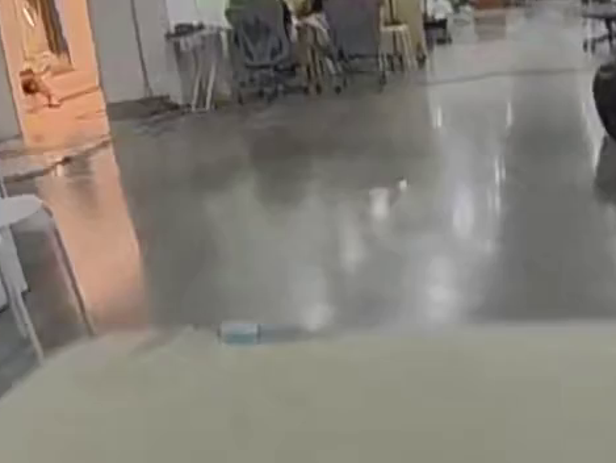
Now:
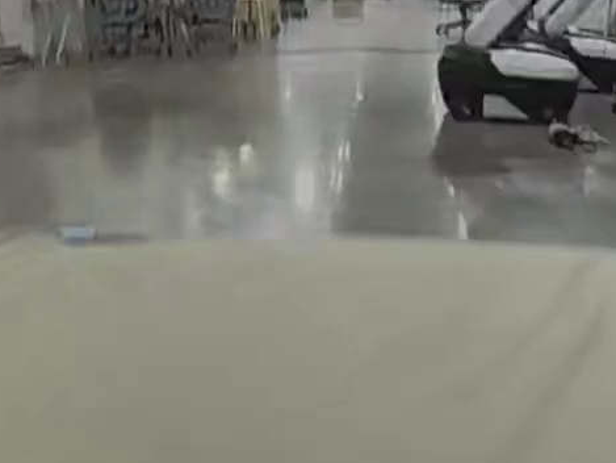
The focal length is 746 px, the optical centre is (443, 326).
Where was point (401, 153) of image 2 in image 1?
[562, 181]
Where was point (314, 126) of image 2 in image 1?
[470, 154]
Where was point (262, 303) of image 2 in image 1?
[446, 417]
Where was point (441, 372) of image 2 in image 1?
out of view
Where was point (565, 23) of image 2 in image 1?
out of view
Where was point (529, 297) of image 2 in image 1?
out of view
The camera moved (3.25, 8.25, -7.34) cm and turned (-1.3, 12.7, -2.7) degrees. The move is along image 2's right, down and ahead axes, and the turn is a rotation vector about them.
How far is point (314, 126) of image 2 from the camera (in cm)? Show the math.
Same point in image 1: (470, 154)
Lens distortion: too large to triangulate
Estimated depth ≈ 372.9 cm
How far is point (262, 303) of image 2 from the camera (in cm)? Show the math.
Same point in image 1: (446, 417)
Lens distortion: small
With the camera's turn undone = (446, 417) rotated by (1.3, -12.7, 2.7) degrees = (274, 398)
Disparity in y = 398 - 303 = 95 px
Pixels from centre = 398 - 326 = 72 px
Depth = (focal length * move down - pixels from centre * move ahead) / disparity = (746 * 8.25 - 72 * (-7.34)) / 95 = (6154.5 - (-528.48)) / 95 = 6682.98 / 95 = 70.3 cm
